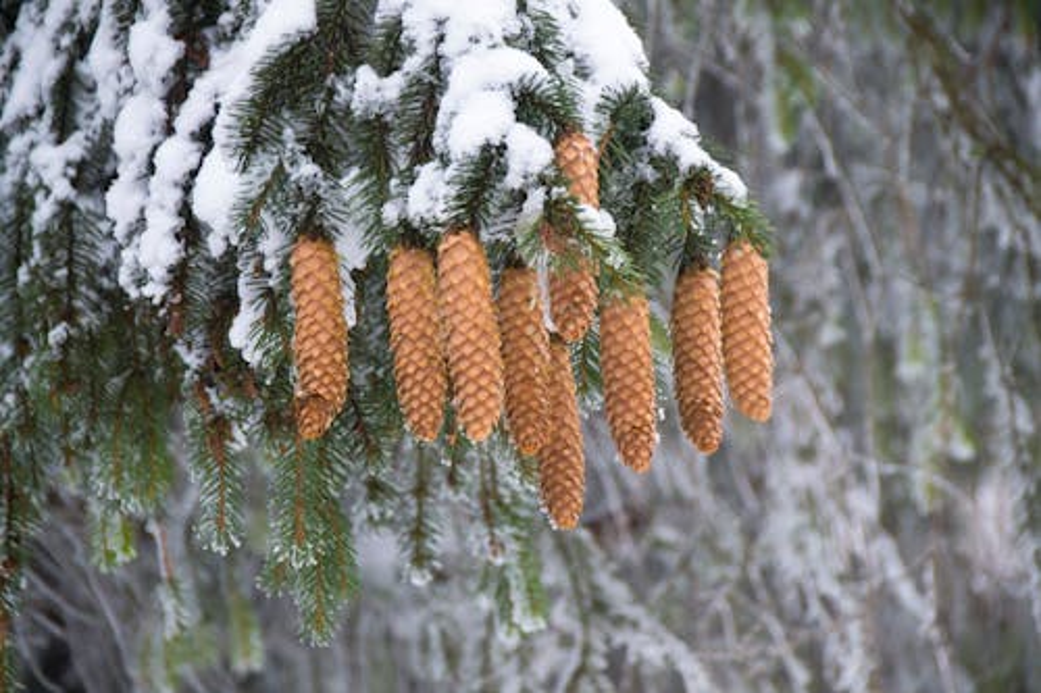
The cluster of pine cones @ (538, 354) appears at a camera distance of 99.2 cm.
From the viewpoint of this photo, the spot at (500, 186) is 102.7 cm away.
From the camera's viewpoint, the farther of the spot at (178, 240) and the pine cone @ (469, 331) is the spot at (178, 240).
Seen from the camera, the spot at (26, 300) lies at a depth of 128.1 cm.
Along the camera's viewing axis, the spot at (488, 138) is 101.3 cm out.
